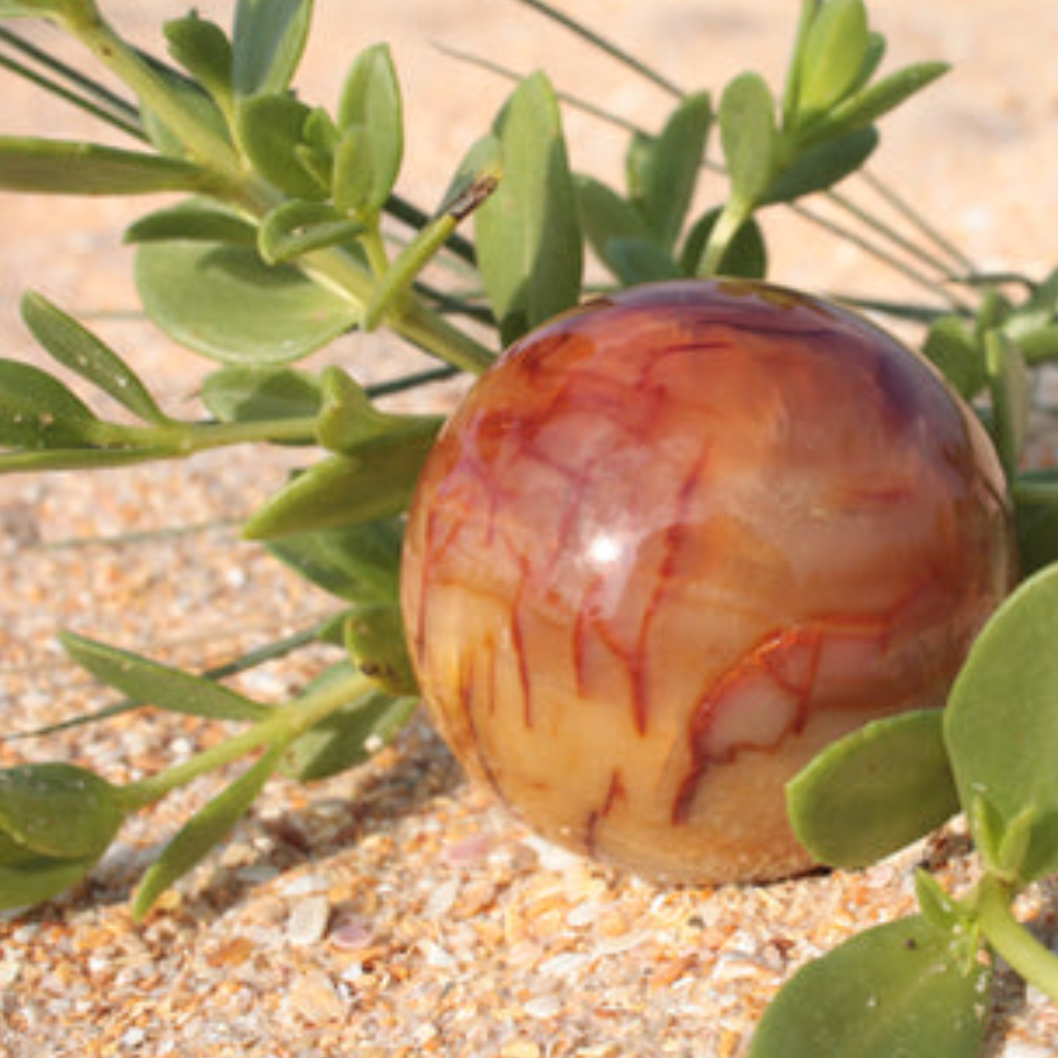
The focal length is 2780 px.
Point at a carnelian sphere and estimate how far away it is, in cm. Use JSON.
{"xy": [694, 569], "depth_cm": 27.1}
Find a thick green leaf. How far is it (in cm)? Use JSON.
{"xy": [1056, 711], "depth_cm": 26.7}
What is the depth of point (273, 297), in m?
0.31
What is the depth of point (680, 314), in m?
0.28
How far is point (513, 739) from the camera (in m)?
0.28
